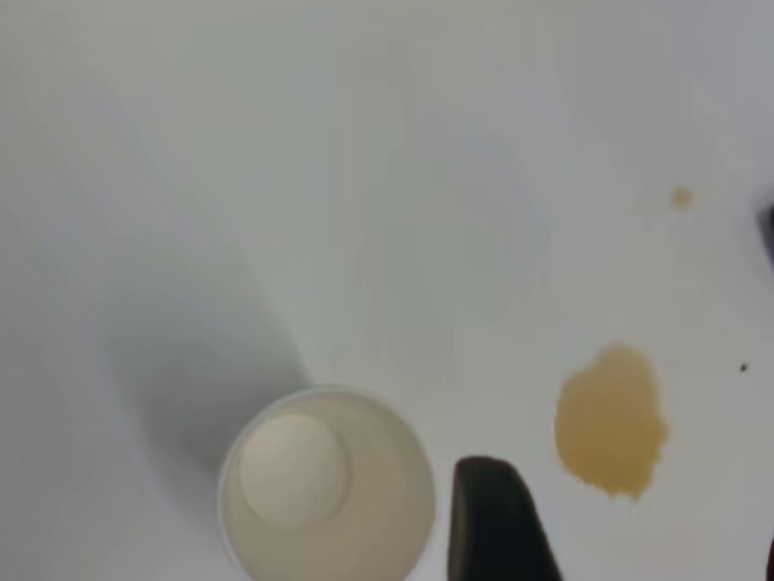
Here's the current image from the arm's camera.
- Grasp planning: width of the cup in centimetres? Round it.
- 11 centimetres.
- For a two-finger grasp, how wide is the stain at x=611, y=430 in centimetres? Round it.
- 6 centimetres.
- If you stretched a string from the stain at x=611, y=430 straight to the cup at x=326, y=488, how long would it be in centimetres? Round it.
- 16 centimetres.
